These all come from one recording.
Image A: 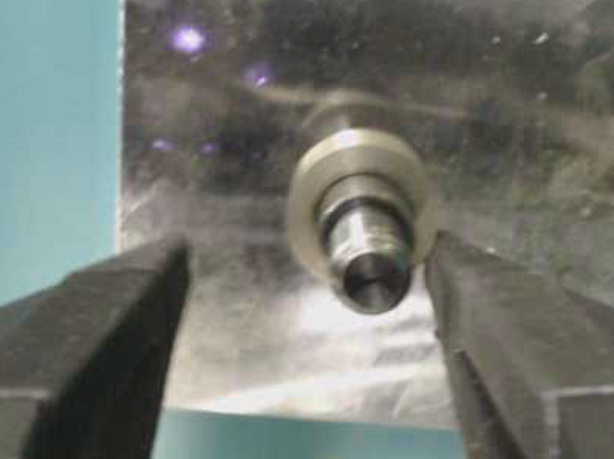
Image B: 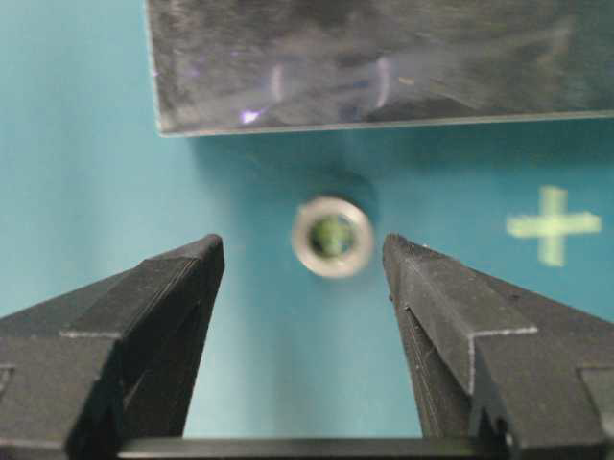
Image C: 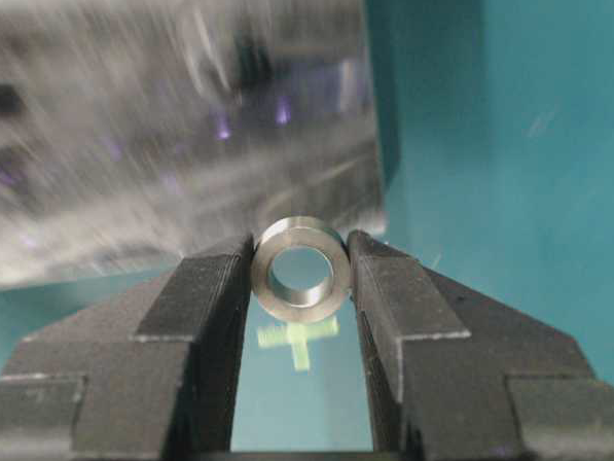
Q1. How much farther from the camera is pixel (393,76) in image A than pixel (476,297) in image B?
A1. 77 mm.

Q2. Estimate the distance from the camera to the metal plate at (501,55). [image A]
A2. 179 mm.

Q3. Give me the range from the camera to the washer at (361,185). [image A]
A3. 168 mm.

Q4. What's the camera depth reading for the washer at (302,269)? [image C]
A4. 223 mm.

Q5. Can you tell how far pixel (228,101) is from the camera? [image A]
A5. 181 mm.

